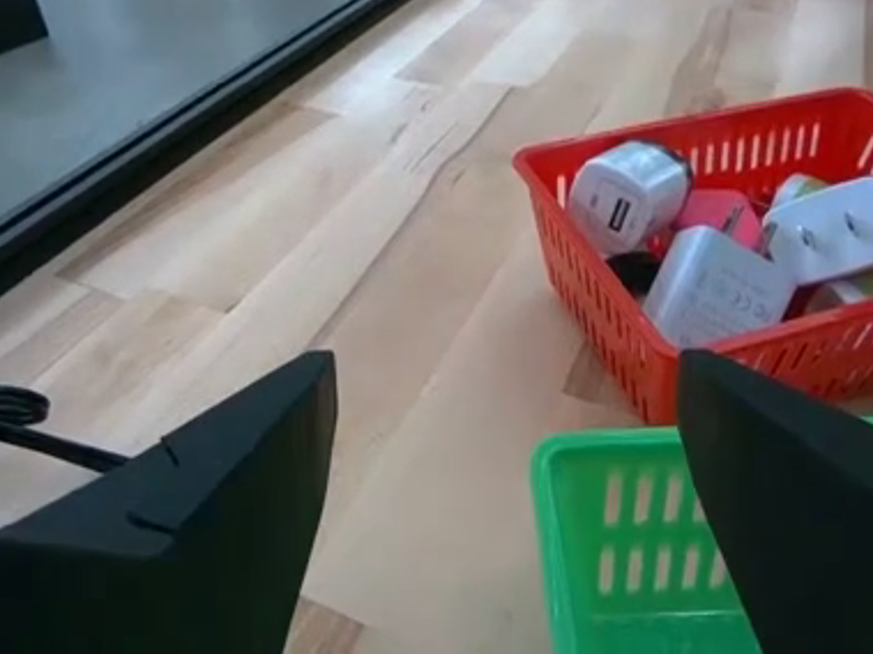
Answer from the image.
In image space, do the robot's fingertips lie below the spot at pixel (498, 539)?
no
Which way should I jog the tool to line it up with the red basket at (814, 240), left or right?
right
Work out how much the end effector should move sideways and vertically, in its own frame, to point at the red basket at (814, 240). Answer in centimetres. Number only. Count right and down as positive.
[10.8, 2.4]
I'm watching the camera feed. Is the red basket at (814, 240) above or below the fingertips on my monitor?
above
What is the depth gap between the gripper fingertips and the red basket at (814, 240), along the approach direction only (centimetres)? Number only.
12.8
